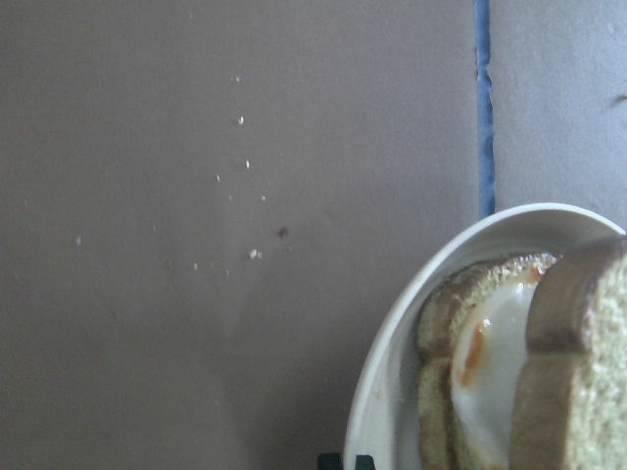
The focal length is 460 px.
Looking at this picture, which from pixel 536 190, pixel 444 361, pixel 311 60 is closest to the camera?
pixel 444 361

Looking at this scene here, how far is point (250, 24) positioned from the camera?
0.206 m

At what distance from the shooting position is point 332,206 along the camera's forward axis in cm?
21.2

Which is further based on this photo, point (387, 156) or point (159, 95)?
point (387, 156)

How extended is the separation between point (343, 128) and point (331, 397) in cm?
12.4

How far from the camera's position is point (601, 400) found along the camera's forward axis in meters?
0.136

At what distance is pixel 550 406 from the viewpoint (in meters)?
0.139

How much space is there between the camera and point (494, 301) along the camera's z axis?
0.168m

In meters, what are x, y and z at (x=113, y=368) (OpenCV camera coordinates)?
(-0.078, 0.051, 0.177)

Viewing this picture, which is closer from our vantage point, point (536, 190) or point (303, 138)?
point (303, 138)

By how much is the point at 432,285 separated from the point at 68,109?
0.528 feet

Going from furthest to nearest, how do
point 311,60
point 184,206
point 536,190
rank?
point 536,190 → point 311,60 → point 184,206

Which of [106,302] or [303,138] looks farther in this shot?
[303,138]

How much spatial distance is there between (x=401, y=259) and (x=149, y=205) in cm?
11.7

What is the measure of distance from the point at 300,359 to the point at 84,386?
3.39 inches

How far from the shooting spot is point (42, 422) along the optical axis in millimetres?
168

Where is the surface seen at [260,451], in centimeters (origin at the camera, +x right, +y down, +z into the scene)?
(-2.3, 9.1, 19.3)

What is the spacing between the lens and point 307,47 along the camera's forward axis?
0.214 m

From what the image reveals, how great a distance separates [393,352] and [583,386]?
0.064 meters

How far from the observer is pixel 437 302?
0.174 metres

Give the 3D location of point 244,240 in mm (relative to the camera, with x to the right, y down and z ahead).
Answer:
(-30, 1, 197)

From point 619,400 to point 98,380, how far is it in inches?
7.07

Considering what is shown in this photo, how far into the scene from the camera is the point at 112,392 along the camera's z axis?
17.6cm
